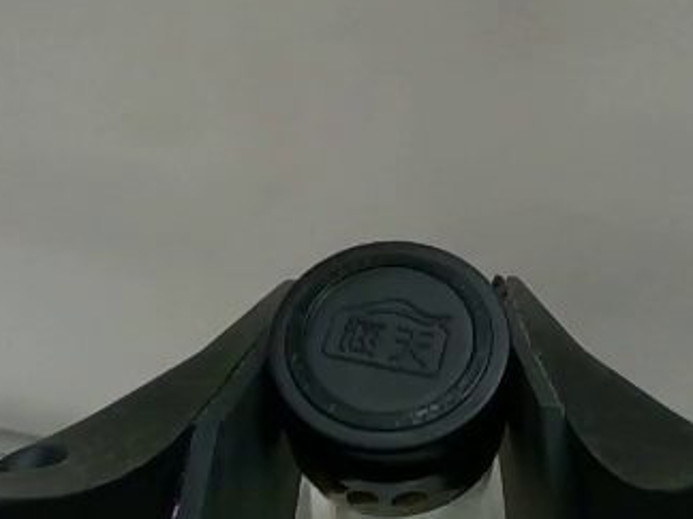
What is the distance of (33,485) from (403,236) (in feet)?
1.252

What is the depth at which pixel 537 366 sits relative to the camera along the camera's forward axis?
0.331 ft

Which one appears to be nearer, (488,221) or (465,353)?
(465,353)

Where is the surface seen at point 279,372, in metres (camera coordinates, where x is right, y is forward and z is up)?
(-0.008, 0.111, -0.014)

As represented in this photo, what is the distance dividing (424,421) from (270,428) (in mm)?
20

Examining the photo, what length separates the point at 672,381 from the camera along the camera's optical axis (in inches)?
19.14

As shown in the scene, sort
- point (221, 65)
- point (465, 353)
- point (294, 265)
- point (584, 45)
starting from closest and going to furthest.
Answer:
point (465, 353)
point (584, 45)
point (221, 65)
point (294, 265)

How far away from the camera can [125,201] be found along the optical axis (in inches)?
18.48

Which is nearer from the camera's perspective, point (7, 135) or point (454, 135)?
point (454, 135)

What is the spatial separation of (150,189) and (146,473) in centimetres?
39.9

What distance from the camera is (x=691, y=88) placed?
34.3 cm

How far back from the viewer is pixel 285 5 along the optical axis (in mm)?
357

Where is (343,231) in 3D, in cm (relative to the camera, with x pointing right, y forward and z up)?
(-0.1, 45.0, 1.5)

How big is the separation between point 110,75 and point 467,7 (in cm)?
17.5

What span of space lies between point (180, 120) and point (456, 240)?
0.151 meters

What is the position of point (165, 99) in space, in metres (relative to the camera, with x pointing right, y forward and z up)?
(-0.086, 0.410, 0.077)

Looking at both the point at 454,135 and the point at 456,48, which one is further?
the point at 454,135

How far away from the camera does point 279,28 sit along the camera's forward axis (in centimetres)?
36.7

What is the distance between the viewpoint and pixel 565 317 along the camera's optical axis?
0.465m

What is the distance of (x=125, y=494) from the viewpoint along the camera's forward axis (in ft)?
0.211

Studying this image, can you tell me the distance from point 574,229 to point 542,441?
0.347 metres

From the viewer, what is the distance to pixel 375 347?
0.119m

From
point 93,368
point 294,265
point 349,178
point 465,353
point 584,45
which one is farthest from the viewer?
point 93,368
